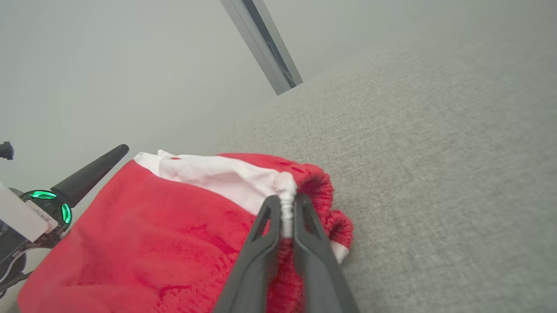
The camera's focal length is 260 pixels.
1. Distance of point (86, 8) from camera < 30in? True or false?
true
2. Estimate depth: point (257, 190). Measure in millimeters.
around 126mm
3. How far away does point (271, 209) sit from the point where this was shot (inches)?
around 3.6in
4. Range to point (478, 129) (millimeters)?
around 119mm
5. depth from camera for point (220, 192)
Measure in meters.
around 0.146m
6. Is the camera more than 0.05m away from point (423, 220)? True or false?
true
